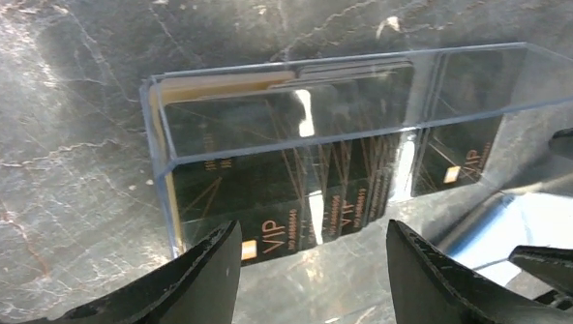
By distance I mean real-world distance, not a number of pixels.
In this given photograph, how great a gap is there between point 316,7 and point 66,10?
0.283ft

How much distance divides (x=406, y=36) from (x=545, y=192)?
0.573 feet

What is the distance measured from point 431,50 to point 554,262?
0.11 meters

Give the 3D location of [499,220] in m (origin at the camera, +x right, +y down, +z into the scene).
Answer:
(0.149, 0.041, 0.280)

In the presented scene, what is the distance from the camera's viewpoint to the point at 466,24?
0.20m

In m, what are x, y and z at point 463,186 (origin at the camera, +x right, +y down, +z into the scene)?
(0.114, 0.016, 0.261)

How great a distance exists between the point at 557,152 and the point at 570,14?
0.07m

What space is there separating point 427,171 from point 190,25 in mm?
149

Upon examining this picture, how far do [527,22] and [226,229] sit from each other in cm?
18.6

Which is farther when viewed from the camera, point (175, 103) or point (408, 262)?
point (175, 103)

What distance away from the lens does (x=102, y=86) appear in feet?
0.51

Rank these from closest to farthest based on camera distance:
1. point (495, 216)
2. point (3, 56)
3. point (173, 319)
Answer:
point (173, 319), point (3, 56), point (495, 216)

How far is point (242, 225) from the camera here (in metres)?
0.18

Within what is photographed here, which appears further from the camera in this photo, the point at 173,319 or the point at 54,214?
the point at 54,214

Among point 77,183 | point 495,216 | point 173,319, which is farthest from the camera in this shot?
point 495,216

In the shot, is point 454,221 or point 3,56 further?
point 454,221

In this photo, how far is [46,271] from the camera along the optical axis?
0.19m

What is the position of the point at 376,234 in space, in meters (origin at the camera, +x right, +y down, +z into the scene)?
(0.056, 0.045, 0.257)

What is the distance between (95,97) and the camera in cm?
15.6

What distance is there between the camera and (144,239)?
197 mm

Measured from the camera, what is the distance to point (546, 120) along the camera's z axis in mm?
259

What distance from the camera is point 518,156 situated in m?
0.27

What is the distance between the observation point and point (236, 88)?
0.16m
